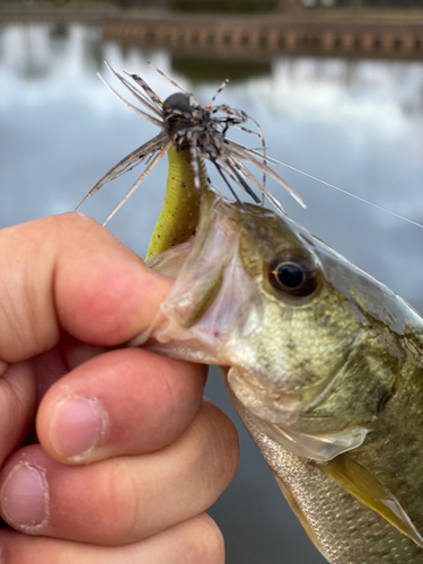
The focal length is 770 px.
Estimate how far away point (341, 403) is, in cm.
17.2
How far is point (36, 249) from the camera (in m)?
0.163
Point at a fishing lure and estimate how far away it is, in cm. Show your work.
Location: (192, 140)
Endpoints: (99, 77), (302, 201)
Size in pixels = sqrt((302 - 99)^2 + (201 - 77)^2) = 238 px
Physical size: about 4.9 cm
Distance from the camera = focal length * physical size / size in pixels = 770 * 4.9 / 238 = 15.9 cm
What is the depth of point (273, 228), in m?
0.166
